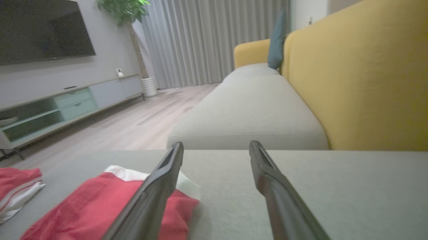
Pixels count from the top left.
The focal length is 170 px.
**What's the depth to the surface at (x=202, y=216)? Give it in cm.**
That's 22.4 cm.

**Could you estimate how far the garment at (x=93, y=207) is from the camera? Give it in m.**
Depth: 0.196 m.

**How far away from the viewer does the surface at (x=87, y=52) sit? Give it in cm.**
Estimated at 237.1 cm.

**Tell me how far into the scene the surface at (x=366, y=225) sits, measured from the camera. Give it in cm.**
Estimated at 17.7 cm.

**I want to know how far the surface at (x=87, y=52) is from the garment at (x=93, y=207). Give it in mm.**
roughly 3073 mm

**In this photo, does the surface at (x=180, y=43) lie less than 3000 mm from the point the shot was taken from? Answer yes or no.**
No

